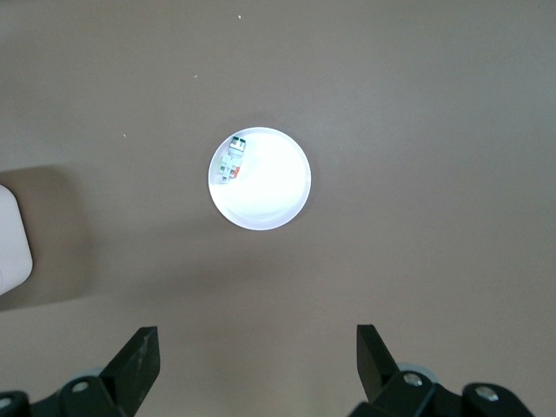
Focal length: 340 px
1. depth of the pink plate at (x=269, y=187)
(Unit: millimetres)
618 millimetres.
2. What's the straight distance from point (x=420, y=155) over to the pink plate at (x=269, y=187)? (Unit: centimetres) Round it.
28 centimetres.
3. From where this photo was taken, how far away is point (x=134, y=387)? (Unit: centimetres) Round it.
12 centimetres.
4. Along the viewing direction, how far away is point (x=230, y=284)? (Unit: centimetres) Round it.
64 centimetres.
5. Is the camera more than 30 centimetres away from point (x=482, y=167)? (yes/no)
Yes.
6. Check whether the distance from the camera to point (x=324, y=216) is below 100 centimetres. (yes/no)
Yes.
